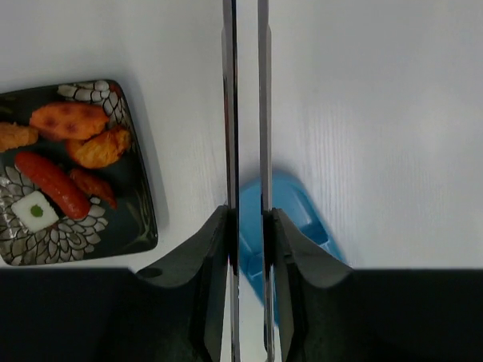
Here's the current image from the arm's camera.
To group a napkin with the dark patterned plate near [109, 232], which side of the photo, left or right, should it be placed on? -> left
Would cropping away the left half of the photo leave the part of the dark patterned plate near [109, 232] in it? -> no
